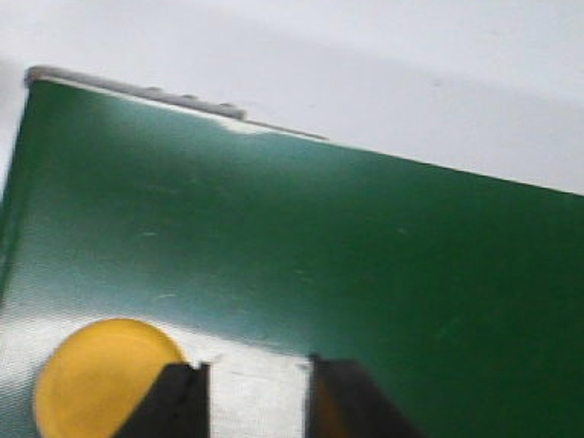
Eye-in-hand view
The surface at (572, 31) — depth?
402 millimeters

Compute the depth of the surface at (348, 194) in camera coordinates.
282 millimeters

Tell me if the surface at (89, 339) is nearer to the camera than 100 millimeters. (yes/no)
no

How far from the camera would you say the surface at (264, 205) is?
274 millimeters

What is the depth value of the surface at (2, 267)?
249 millimeters

In three-dimensional space, how far apart are the surface at (89, 339) and the surface at (2, 267)?
58 millimeters

depth from camera for the surface at (206, 389)
117 millimeters

Using depth, how far is the surface at (206, 389) from the surface at (264, 205)?
160 millimeters

